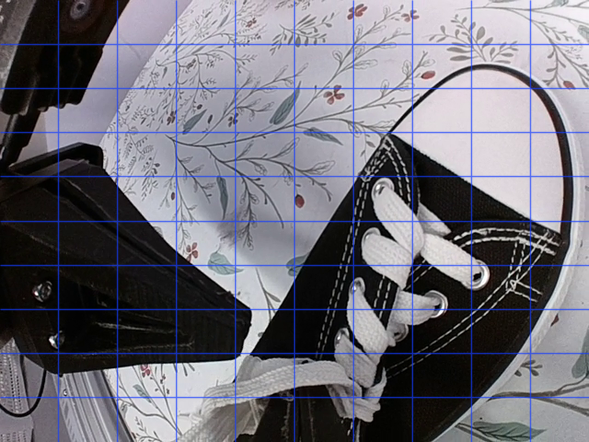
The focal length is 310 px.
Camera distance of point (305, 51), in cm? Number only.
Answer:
20.7
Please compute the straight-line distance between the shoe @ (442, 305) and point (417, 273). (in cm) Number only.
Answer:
1.3
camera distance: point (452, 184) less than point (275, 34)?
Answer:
Yes
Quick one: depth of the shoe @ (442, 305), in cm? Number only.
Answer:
8.8
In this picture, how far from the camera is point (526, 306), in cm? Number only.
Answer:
7.3
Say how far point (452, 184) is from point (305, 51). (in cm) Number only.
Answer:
16.8
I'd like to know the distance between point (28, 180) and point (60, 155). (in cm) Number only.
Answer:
3.4
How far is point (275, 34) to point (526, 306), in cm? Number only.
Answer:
26.1
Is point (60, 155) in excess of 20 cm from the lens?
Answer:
No
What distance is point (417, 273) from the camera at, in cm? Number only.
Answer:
9.1
